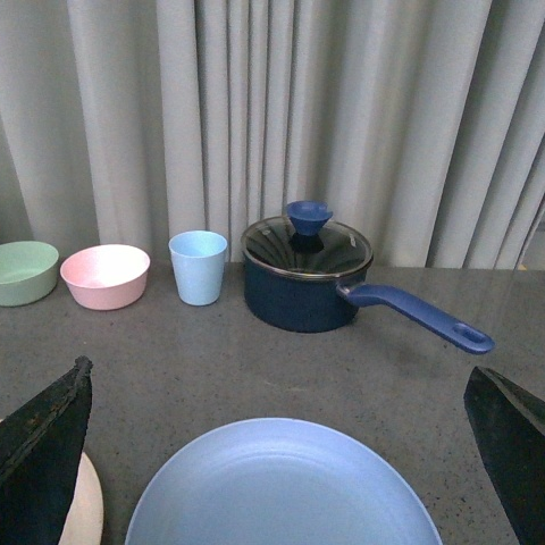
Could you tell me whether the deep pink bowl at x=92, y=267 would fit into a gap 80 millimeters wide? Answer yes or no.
no

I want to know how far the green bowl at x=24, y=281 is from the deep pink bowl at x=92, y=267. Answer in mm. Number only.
96

